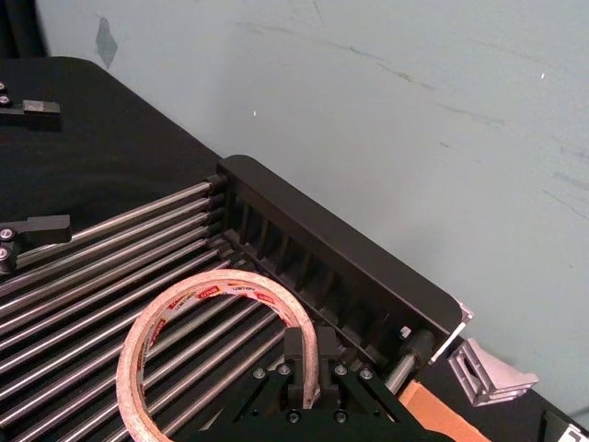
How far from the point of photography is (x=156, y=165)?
43.3cm

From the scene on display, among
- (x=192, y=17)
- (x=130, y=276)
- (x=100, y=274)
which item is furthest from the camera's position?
(x=192, y=17)

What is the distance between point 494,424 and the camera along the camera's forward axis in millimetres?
266

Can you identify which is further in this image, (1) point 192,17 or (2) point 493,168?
(1) point 192,17

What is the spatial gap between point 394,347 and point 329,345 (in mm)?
107

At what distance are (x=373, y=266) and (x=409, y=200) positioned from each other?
0.11m

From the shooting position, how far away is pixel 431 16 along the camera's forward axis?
0.25m

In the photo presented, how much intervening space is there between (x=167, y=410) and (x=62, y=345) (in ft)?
0.28

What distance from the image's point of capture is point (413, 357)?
204mm

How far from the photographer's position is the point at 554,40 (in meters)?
0.21

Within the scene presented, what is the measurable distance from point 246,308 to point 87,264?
116mm

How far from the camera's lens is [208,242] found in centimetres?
32.9

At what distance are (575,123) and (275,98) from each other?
26.1cm

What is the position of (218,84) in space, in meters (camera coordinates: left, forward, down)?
(0.094, 0.432, -0.170)

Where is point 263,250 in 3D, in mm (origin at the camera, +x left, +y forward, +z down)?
(28, 312, 21)

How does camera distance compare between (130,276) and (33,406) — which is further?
(130,276)

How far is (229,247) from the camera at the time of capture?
329mm

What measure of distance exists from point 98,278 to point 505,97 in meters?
0.31

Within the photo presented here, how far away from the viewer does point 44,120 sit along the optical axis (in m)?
0.21

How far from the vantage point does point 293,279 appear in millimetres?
302

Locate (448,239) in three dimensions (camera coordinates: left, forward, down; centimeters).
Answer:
(-13.0, 31.0, 1.2)

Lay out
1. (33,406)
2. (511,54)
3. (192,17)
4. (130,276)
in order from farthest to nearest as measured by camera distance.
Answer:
1. (192,17)
2. (130,276)
3. (511,54)
4. (33,406)

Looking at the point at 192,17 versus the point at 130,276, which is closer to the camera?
the point at 130,276
